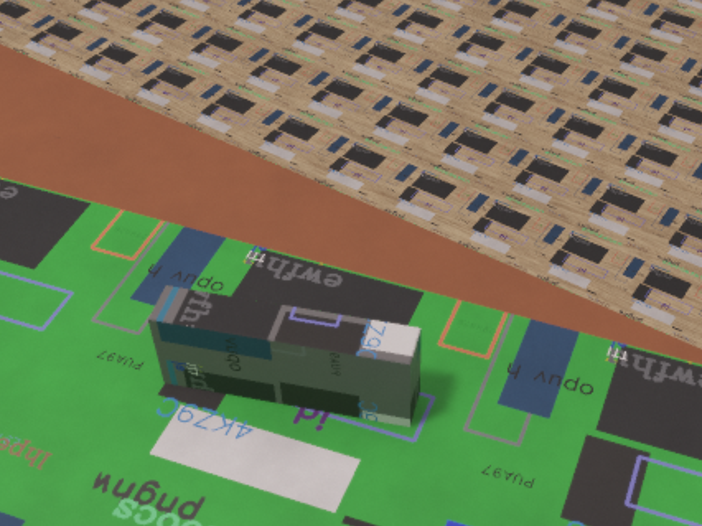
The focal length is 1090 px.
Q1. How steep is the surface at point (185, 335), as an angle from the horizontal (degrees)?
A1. Roughly 90 degrees.

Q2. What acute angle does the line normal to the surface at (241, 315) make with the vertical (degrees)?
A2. Roughly 0 degrees.

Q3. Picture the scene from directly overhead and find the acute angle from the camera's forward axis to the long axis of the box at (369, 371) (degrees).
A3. Roughly 73 degrees.

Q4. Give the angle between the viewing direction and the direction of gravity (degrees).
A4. Roughly 46 degrees.

